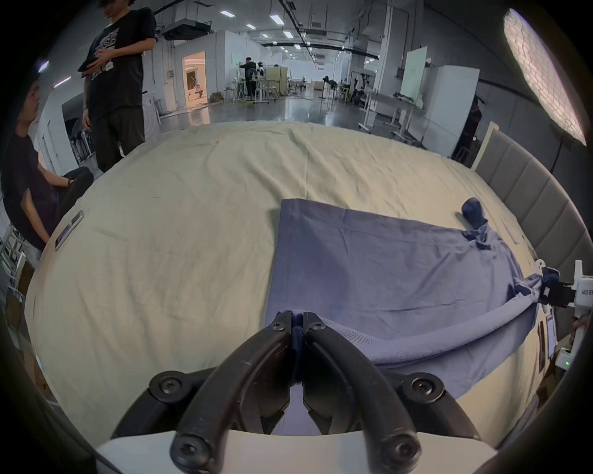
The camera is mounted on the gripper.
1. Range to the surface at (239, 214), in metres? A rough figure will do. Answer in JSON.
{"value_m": 0.26}
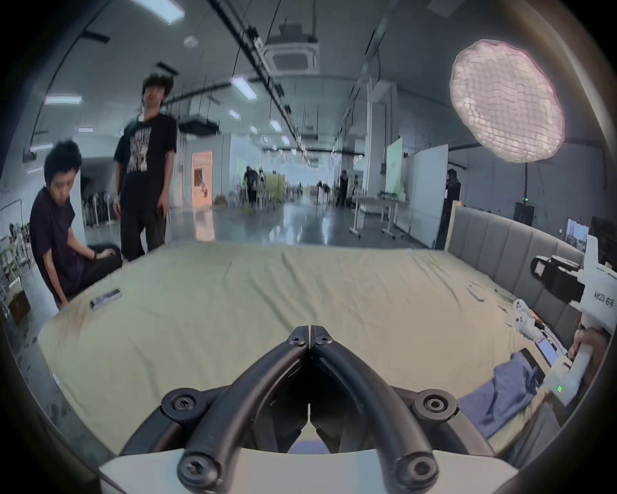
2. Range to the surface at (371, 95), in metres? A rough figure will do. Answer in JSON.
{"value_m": 3.45}
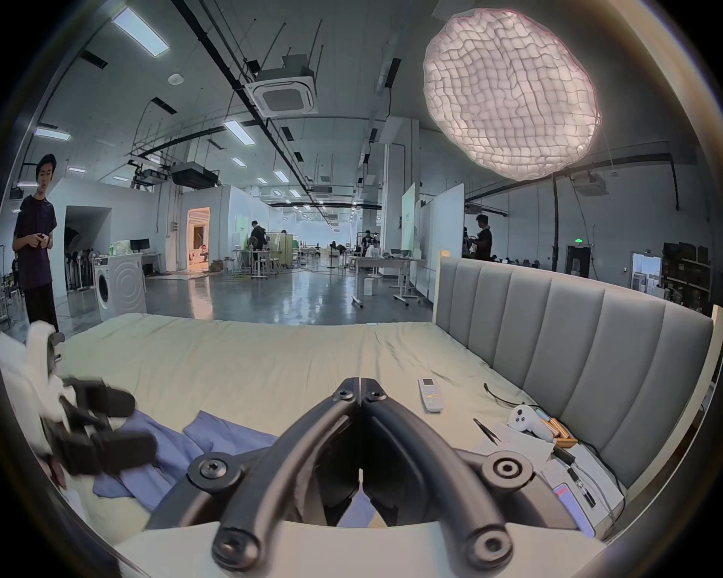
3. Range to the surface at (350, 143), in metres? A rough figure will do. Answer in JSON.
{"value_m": 6.25}
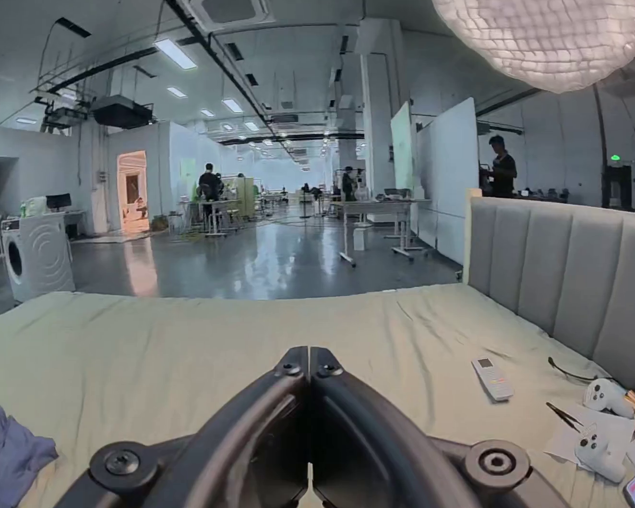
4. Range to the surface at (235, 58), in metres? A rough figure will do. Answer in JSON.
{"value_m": 5.87}
